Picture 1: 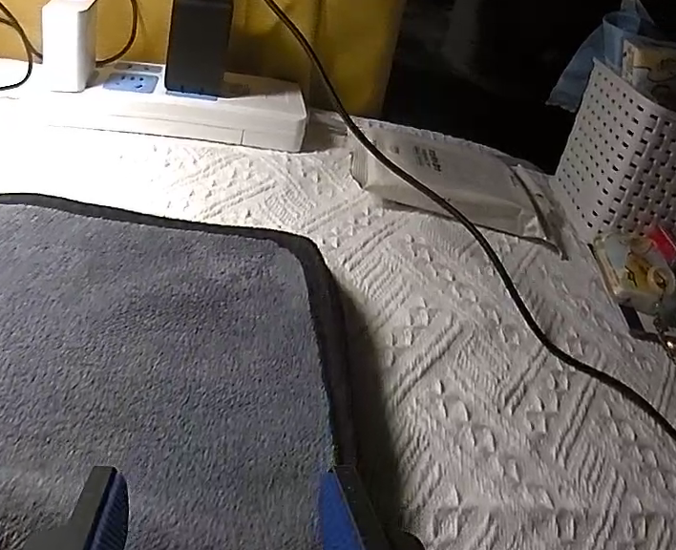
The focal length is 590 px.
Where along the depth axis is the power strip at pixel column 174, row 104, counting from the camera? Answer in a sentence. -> The camera is 35.3 cm from the power strip at pixel column 174, row 104.
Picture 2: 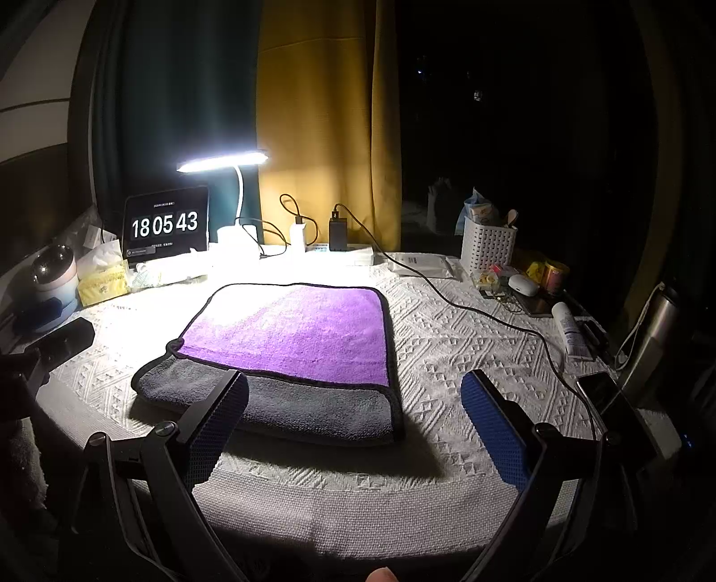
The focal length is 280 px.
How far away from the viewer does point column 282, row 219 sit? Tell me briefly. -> About 62.0 cm.
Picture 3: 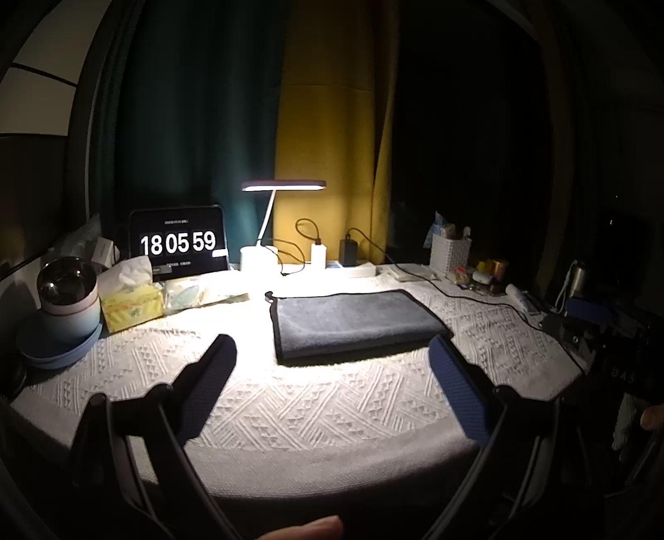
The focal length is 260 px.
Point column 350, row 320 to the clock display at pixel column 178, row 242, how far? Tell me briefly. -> About 42.9 cm.
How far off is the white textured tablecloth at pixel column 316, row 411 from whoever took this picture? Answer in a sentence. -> I'd estimate 25.9 cm.
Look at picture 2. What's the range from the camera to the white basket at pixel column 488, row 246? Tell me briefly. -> About 51.1 cm from the camera.
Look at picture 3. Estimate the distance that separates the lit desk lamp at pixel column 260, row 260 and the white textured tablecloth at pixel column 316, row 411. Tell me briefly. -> 40.2 cm
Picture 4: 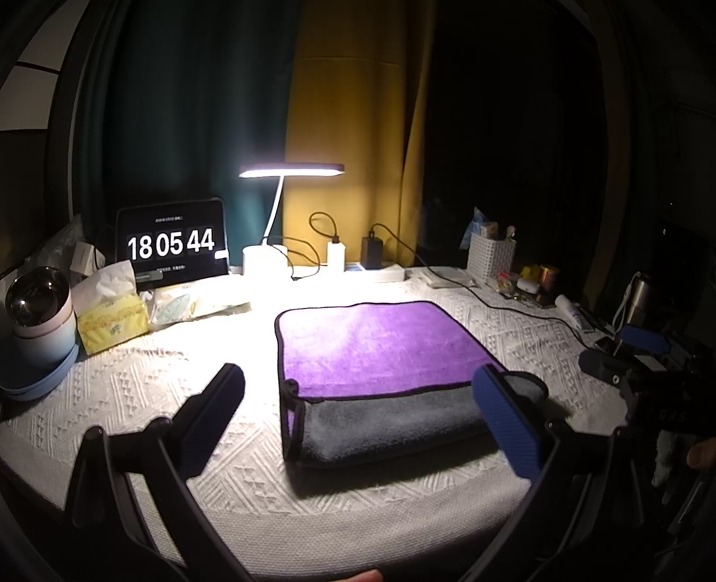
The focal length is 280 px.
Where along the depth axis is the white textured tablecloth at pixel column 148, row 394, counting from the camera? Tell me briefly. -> Roughly 22.8 cm from the viewpoint.
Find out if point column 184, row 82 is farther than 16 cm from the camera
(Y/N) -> Y
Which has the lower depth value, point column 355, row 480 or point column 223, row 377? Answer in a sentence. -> Point column 223, row 377 is closer.
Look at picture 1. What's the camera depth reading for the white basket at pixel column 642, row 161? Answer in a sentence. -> It's roughly 35.4 cm from the lens.
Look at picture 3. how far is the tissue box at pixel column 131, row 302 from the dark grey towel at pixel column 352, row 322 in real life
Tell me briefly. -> Approximately 39.2 cm.
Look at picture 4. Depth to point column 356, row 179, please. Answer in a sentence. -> It's 55.7 cm away.
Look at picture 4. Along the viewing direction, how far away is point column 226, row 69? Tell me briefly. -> Looks like 38.1 cm.
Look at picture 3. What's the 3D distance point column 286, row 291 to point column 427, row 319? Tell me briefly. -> Roughly 30.1 cm in a straight line.
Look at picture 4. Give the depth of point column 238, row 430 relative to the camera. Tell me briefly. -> 22.3 cm from the camera.
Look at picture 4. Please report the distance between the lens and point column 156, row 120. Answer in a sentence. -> The depth is 38.5 cm.
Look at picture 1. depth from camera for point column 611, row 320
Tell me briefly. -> Around 33.1 cm.
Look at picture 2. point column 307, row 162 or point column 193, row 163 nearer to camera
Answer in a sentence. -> Point column 193, row 163 is closer.
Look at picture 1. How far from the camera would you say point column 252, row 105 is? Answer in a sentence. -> Its depth is about 37.1 cm.
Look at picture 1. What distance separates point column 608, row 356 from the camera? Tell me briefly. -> Maybe 29.8 cm.
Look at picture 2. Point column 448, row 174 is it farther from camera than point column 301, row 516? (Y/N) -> Y
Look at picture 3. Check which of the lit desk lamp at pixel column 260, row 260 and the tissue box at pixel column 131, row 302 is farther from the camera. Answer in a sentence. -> My answer is the lit desk lamp.
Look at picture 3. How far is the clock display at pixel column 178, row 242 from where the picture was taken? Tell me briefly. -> Around 52.2 cm.
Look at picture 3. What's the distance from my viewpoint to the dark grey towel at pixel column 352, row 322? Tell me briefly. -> 43.6 cm, roughly.
